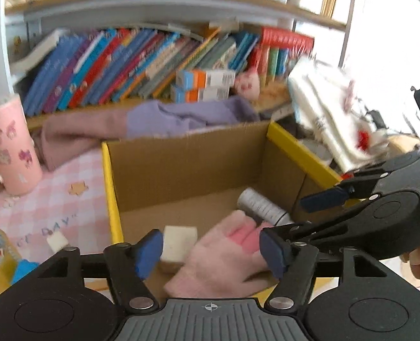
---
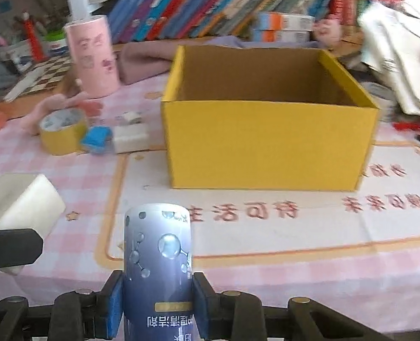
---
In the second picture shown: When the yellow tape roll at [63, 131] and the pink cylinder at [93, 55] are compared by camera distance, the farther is the pink cylinder.
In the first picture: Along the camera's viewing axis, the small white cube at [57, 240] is 243 mm out.
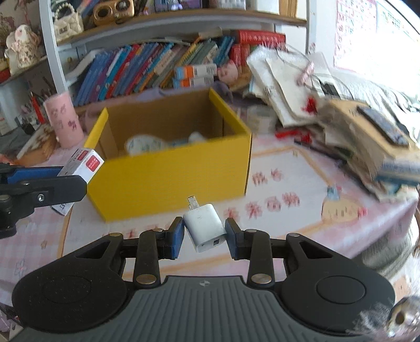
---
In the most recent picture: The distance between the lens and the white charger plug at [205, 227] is 123 mm.
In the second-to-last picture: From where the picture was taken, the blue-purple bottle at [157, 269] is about 118 mm away.
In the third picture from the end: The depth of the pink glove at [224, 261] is 233 mm.
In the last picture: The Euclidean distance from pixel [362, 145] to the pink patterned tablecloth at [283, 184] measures 205 mm.
